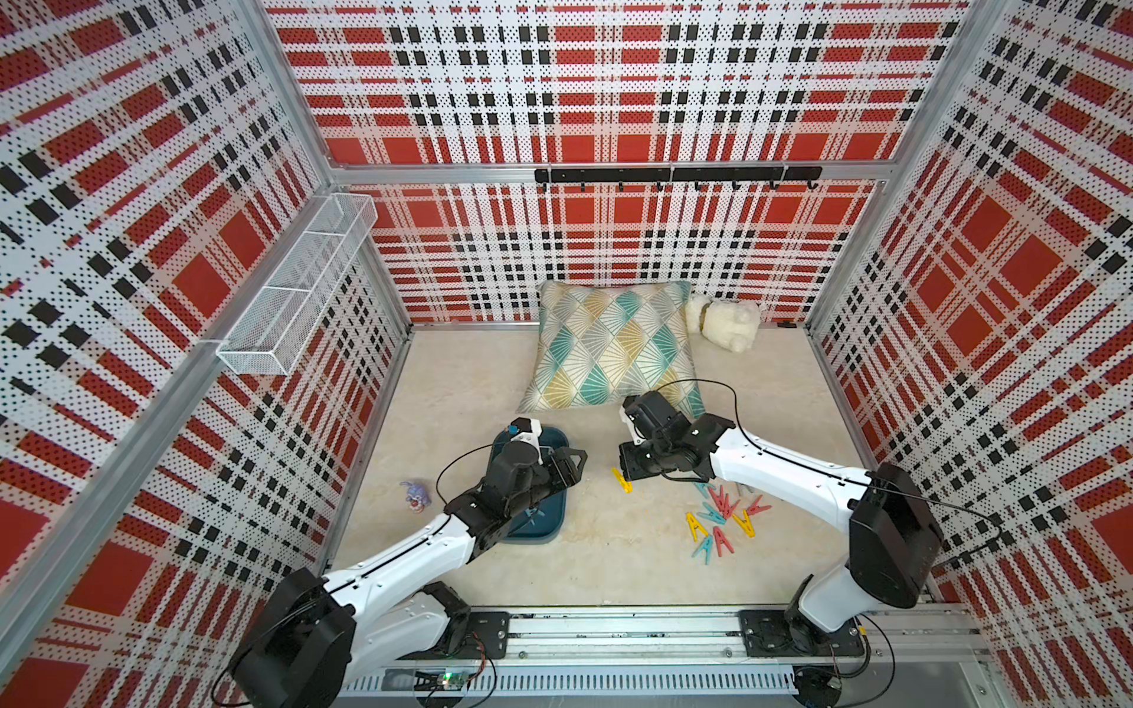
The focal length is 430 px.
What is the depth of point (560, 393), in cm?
94.9
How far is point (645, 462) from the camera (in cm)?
72.4
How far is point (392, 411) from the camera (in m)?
1.06
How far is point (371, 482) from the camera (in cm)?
94.6
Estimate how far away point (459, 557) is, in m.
0.57
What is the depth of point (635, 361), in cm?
95.0
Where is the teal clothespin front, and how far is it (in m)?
(706, 544), 0.832 m
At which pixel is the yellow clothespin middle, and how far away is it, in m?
(695, 527), 0.858 m
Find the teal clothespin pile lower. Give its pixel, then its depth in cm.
(710, 514), 88.1 cm
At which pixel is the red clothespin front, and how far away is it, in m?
(721, 540), 0.842 m
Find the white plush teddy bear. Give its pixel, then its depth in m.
(723, 326), 1.130 m
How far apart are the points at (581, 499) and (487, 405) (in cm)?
34.3
